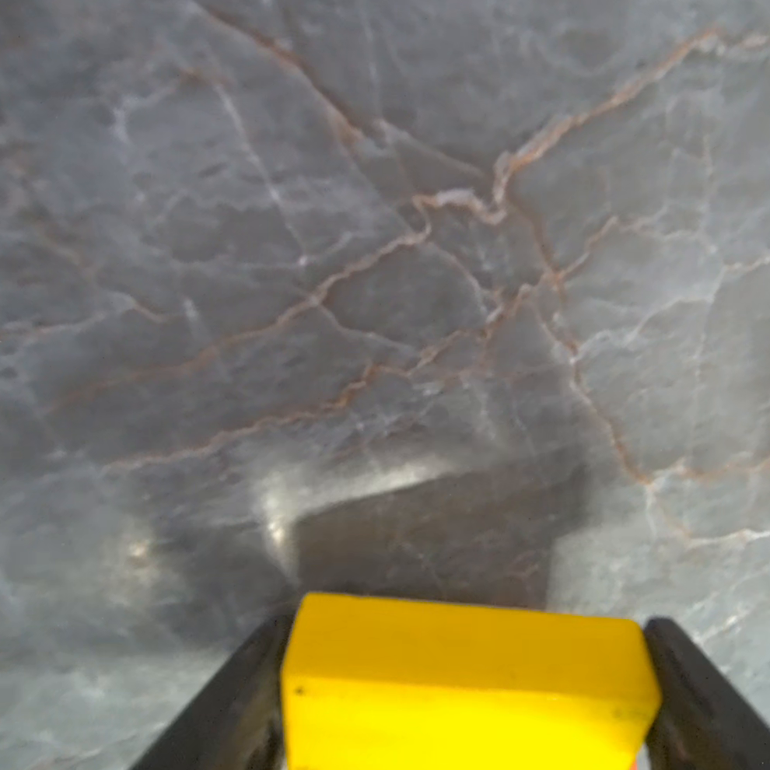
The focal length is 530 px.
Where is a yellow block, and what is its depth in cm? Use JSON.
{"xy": [428, 694], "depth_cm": 7.9}
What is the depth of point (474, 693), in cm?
8.0
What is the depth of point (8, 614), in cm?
8.1
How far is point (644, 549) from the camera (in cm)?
11.6
